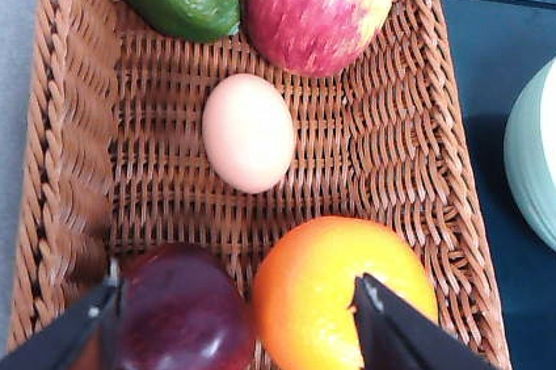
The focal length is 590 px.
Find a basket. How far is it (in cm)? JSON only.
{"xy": [121, 183], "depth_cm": 28.7}
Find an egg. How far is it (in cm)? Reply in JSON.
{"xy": [247, 118], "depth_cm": 27.7}
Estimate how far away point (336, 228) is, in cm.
25.2
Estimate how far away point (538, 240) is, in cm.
35.6
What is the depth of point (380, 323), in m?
0.10
